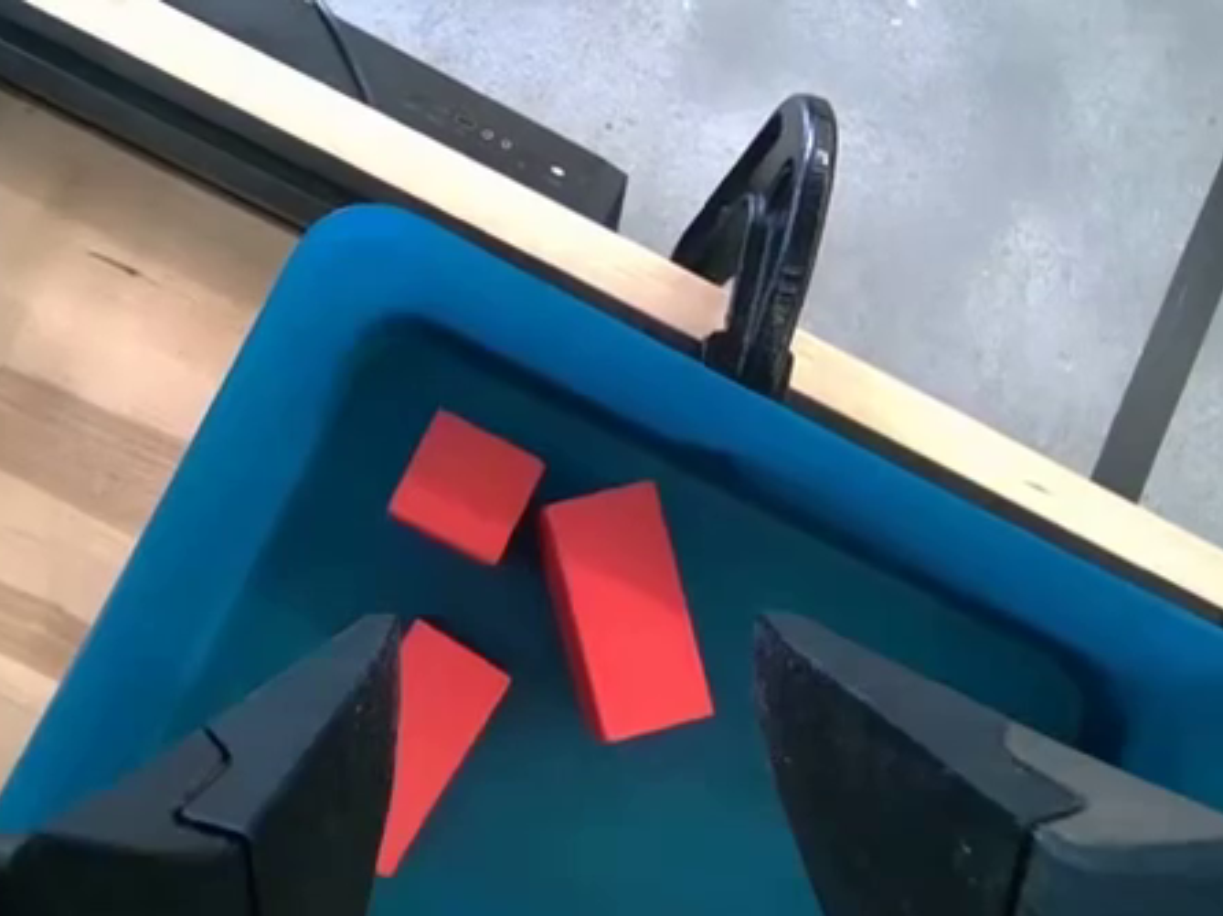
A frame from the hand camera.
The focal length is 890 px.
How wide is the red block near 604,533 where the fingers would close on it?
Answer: From the image, the width of the red block near 604,533 is estimated at 3.1 cm.
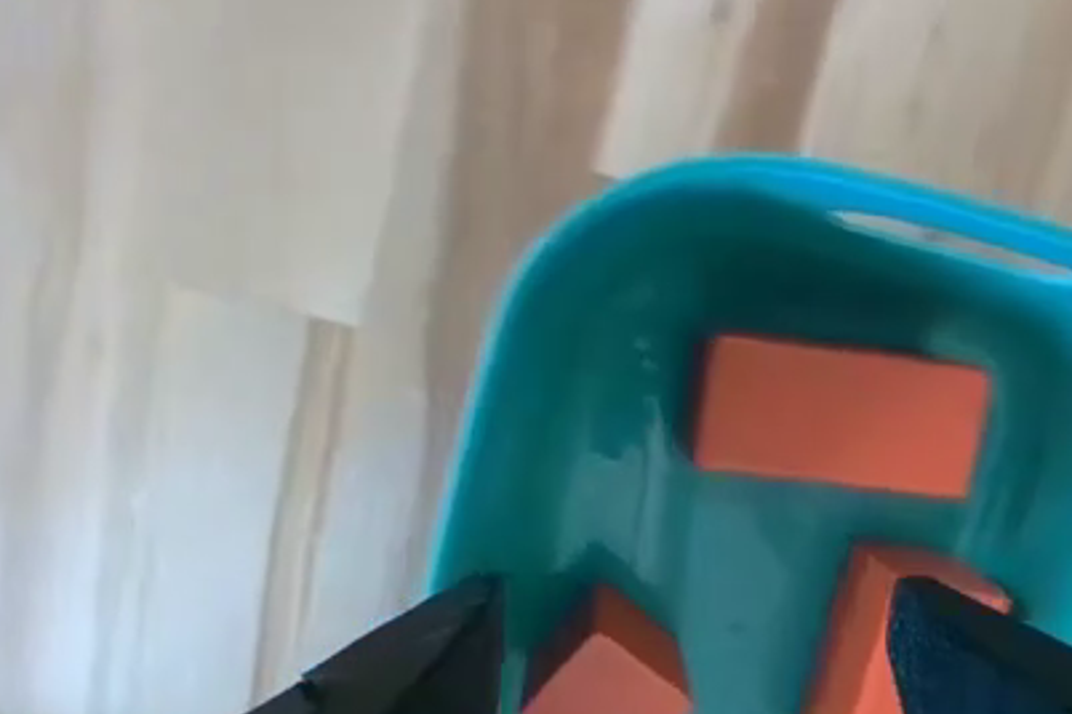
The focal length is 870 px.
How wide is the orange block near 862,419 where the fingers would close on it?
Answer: From the image, the width of the orange block near 862,419 is estimated at 2.9 cm.
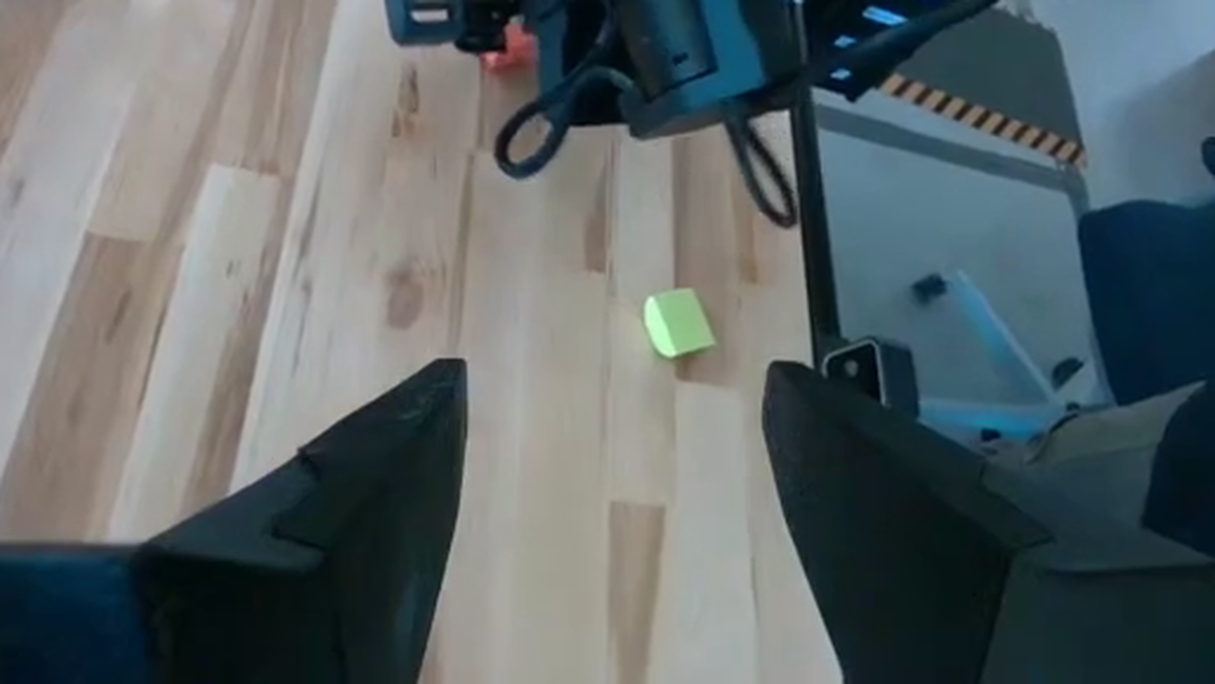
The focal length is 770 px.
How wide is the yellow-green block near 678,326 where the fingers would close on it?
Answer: From the image, the width of the yellow-green block near 678,326 is estimated at 3.2 cm.
